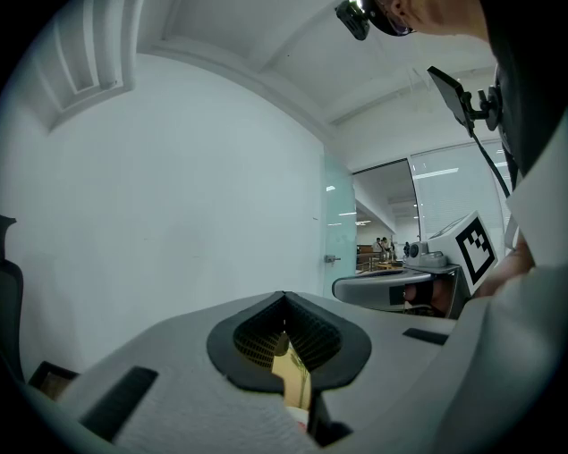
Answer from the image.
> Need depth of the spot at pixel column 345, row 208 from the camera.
1.778 meters
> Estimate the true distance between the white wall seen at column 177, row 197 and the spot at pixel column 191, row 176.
0.150 meters
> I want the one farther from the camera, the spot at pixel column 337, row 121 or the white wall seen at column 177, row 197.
the spot at pixel column 337, row 121
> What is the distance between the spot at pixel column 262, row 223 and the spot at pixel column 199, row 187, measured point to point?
0.492 meters
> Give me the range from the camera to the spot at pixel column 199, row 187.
0.709 meters
